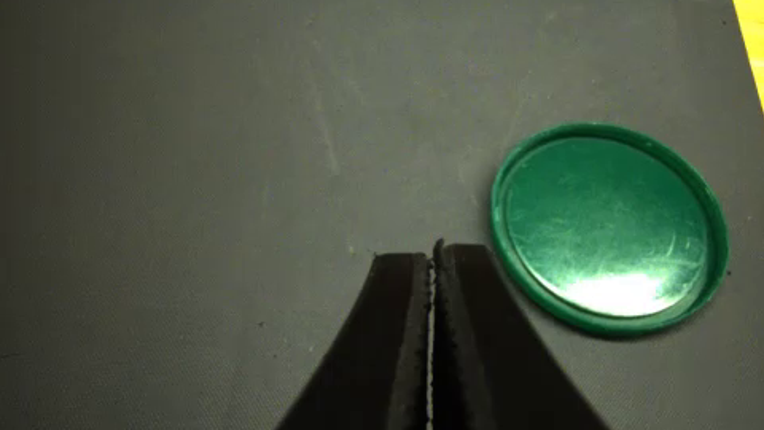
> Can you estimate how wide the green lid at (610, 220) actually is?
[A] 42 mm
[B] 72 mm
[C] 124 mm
[B] 72 mm
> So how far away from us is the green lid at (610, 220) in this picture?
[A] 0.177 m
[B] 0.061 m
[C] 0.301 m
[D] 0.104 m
[C] 0.301 m
